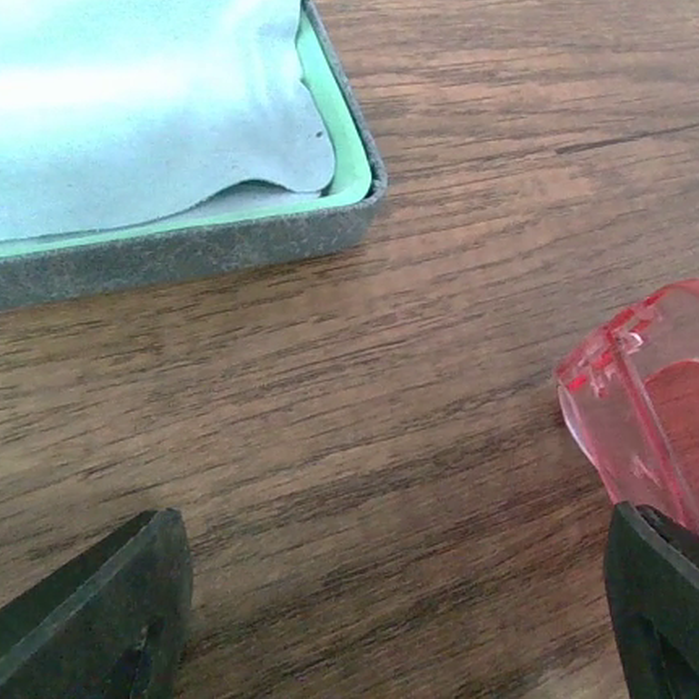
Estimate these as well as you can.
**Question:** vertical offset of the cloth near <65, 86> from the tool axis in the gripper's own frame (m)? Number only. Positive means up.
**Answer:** 0.060

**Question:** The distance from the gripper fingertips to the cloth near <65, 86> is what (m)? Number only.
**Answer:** 0.108

